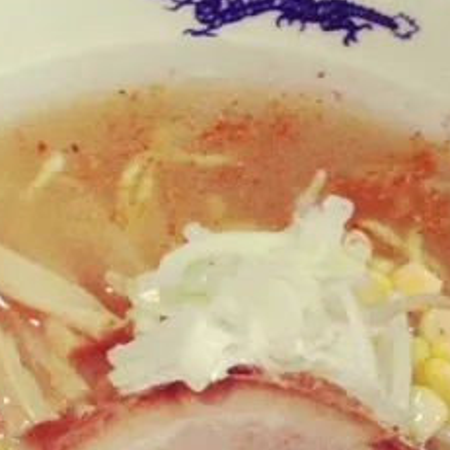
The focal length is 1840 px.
What's the span of the shredded white leek topping at (x=273, y=310) along its longest direction? Somewhere around 2.5 inches.
